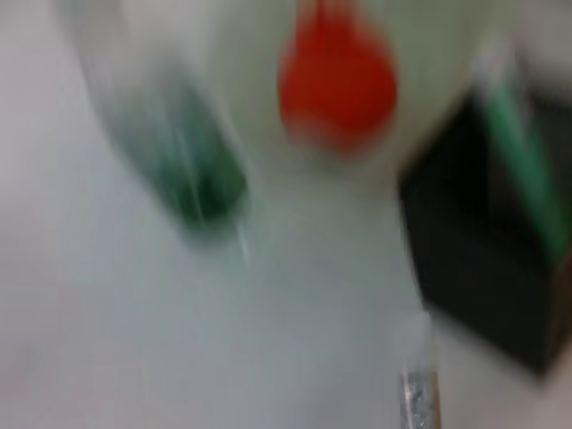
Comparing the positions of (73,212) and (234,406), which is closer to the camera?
(234,406)

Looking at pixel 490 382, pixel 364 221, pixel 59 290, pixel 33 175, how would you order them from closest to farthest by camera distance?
1. pixel 490 382
2. pixel 364 221
3. pixel 59 290
4. pixel 33 175

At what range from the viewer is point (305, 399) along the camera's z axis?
0.342 m

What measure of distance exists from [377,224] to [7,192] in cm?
43.9

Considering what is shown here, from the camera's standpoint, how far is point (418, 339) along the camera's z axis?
13.19 inches

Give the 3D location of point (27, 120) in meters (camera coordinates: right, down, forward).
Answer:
(-0.329, -0.119, 0.680)

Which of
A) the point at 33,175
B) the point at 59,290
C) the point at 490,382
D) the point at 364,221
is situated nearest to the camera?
the point at 490,382

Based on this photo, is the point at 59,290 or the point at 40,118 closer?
the point at 59,290

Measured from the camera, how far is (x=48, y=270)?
1.682 feet

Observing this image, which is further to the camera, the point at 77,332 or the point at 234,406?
the point at 77,332

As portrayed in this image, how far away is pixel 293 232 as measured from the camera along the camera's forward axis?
42.2 centimetres

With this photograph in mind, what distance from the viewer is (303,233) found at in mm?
418

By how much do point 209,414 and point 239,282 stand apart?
0.317ft

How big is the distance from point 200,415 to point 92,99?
42.9 centimetres

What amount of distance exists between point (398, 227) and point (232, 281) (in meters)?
0.132

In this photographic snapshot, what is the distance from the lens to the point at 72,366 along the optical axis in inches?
17.17

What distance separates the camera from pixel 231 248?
438 mm

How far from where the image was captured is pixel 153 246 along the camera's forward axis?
1.561 ft

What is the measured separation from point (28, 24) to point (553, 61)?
2.087 ft

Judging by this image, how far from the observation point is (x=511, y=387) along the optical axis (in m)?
0.301

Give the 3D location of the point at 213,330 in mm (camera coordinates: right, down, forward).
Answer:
(-58, 85, 400)

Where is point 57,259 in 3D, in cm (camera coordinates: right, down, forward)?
(-22.2, 4.1, 51.6)

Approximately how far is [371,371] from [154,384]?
0.533 ft
